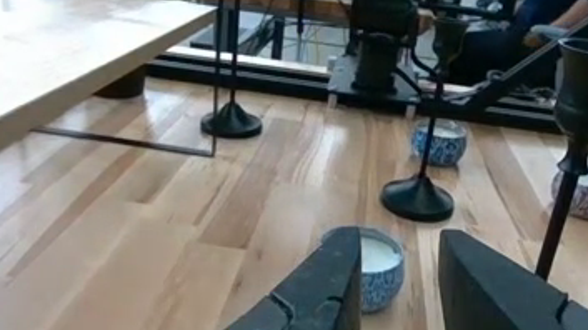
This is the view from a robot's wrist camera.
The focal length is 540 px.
The distance from the camera to the point at (463, 140) is 58.7 cm.
Looking through the camera, the point at (452, 222) is about 48.4 cm away.
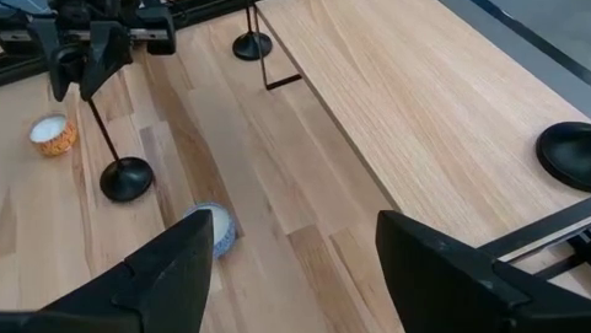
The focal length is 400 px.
The distance from the camera to the point at (481, 310) is 6.7 cm.
Looking through the camera, the point at (7, 173) is about 54.8 cm away.
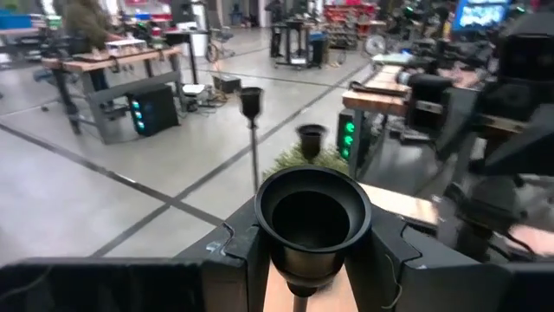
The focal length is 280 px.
The distance from the camera to the point at (174, 126) is 345.8 cm.
Looking through the camera, the point at (144, 208) is about 208.4 cm away.
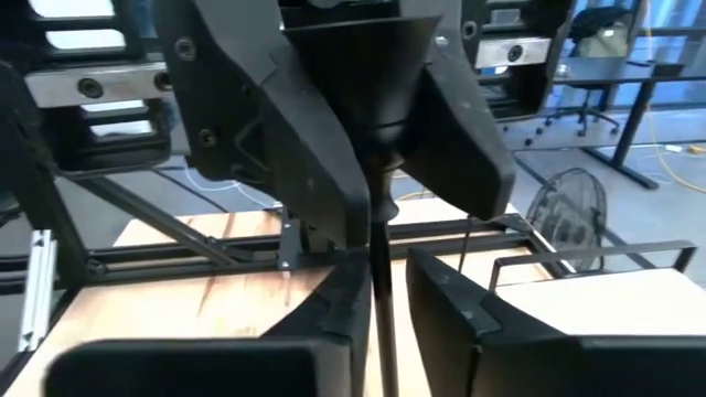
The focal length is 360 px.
The distance from the camera to the point at (260, 157) is 10.3 cm.
Looking through the camera, the point at (319, 264) is about 58.3 cm away.
